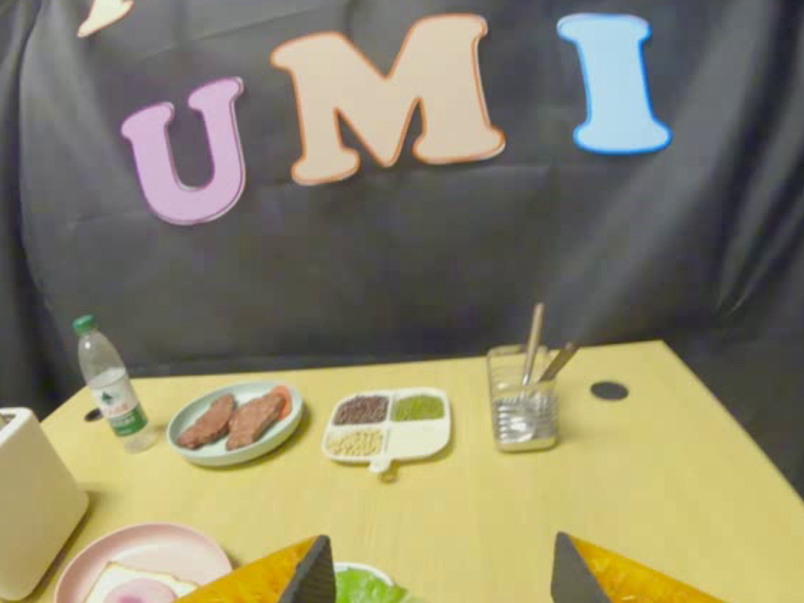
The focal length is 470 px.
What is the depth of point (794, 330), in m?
0.784
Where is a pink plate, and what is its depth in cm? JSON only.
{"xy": [174, 550], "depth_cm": 38.5}
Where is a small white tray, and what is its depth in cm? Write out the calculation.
Pixel: (417, 438)
Edge pixels: (325, 435), (451, 427)
Span in the image = √((451 − 325)² + (435 − 427)²) = 126 px
Real span ≈ 16.6 cm
Depth = focal length × real span ÷ span in the image = 470 × 16.6 ÷ 126 = 61.9 cm
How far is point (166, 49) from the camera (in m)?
0.607
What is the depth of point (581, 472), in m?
0.509
